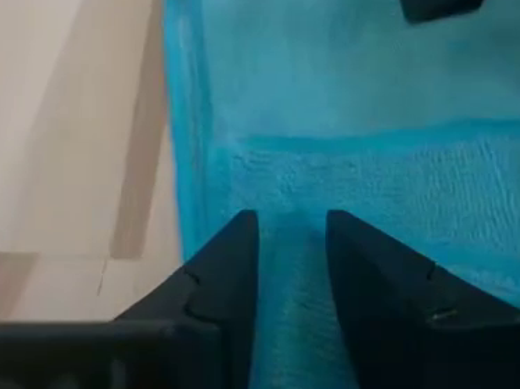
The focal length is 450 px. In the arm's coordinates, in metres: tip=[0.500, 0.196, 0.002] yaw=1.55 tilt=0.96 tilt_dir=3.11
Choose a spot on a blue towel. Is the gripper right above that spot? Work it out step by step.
Blue towel: at (465, 127)
Where the gripper would land: (289, 237)
Offset right in the image ≈ 0.053 m
Offset up in the image ≈ 0.034 m
Image right, in the arm's axes = (cos(yaw), sin(yaw)) = (cos(1.55), sin(1.55)) = (0.021, 1.000)
Image up, in the arm's axes = (-sin(yaw), cos(yaw)) = (-1.000, 0.021)
Move = offset right × image right + offset up × image up = 0.053 × (0.021, 1.000) + 0.034 × (-1.000, 0.021) = (-0.033, 0.054) m
New position = tip + move = (0.500, 0.196) + (-0.033, 0.054) = (0.467, 0.250) m
Distance to move = √((-0.033)² + 0.054²) = 0.063 m
Lined up (within 0.02 m)? 0.063 ≥ 0.02, so no
